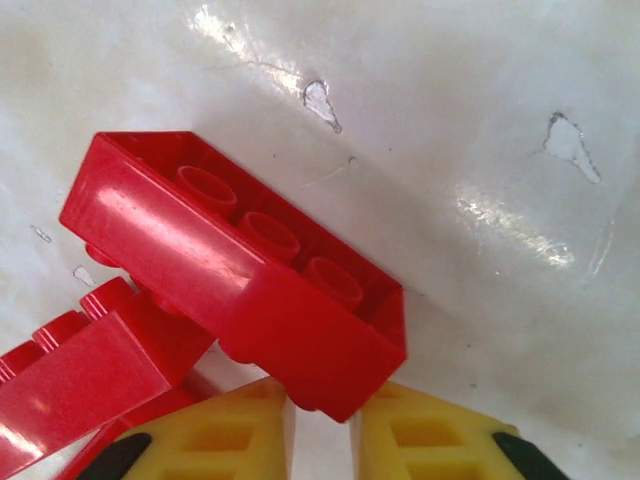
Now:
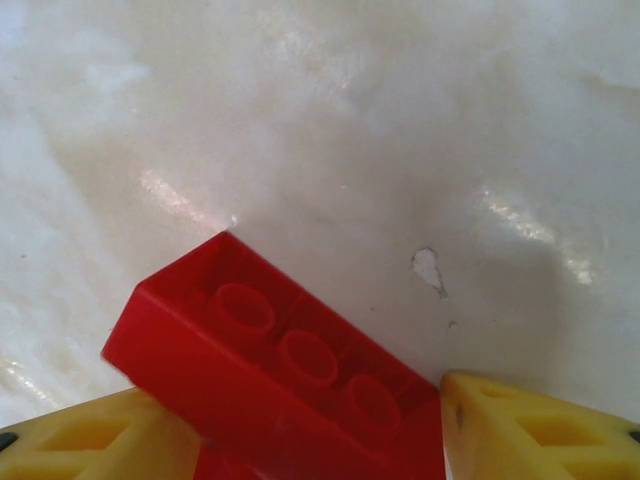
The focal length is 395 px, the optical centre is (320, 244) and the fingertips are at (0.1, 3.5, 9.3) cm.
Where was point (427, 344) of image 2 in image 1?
[330, 186]
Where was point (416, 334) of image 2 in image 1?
[318, 176]
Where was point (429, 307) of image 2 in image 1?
[326, 145]
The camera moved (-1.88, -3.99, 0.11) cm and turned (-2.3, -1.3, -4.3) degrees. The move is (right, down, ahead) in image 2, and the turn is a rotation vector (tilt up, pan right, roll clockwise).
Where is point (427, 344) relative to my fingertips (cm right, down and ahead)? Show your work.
Match in image 1: (330, 186)
Lens distortion: small
With the camera's turn undone = (330, 186) rotated by (2.3, 1.3, 4.3) degrees = (344, 171)
Disparity in y = 171 - 344 = -173 px
Pixels from centre = 171 - 244 = -73 px
Depth = (focal length · move down - pixels from centre · move ahead) / disparity = (395 · (-3.99) - (-73) · 0.11) / (-173) = (-1576.05 - (-8.03)) / (-173) = -1568.02 / (-173) = 9.1 cm
Right of the camera = (x - centre x) · depth / focal length = (427 - 320) · 9.1 / 395 = 2.5 cm
Down from the camera = (y - centre y) · depth / focal length = (344 - 244) · 9.1 / 395 = 2.3 cm
Offset = (right, down, depth) - fingertips = (2.5, 2.3, 9.1) - (0.1, 3.5, 9.3) = (2.4, -1.2, -0.2) cm
Between the fingers? maybe
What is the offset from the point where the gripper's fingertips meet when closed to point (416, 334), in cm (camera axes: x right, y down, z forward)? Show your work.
Match in image 1: (318, 176)
Lens distortion: small
With the camera's turn undone = (318, 176) rotated by (2.3, 1.3, 4.3) degrees = (333, 160)
Disparity in y = 160 - 334 = -174 px
Pixels from centre = 160 - 244 = -84 px
Depth = (focal length · move down - pixels from centre · move ahead) / disparity = (395 · (-3.99) - (-84) · 0.11) / (-174) = (-1576.05 - (-9.24)) / (-174) = -1566.81 / (-174) = 9.0 cm
Right of the camera = (x - centre x) · depth / focal length = (416 - 320) · 9.0 / 395 = 2.2 cm
Down from the camera = (y - centre y) · depth / focal length = (334 - 244) · 9.0 / 395 = 2.1 cm
Offset = (right, down, depth) - fingertips = (2.2, 2.1, 9.0) - (0.1, 3.5, 9.3) = (2.1, -1.4, -0.3) cm
Between the fingers? maybe
